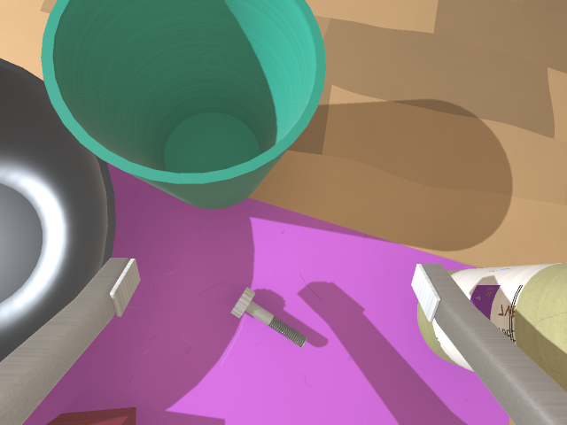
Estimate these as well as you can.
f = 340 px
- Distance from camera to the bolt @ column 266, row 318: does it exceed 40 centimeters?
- No
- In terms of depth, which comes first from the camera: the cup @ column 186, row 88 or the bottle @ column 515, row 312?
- Going with the bottle.
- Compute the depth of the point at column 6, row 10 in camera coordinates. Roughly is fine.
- Roughly 19 centimeters.
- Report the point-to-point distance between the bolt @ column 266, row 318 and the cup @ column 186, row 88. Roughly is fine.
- My estimate is 12 centimeters.
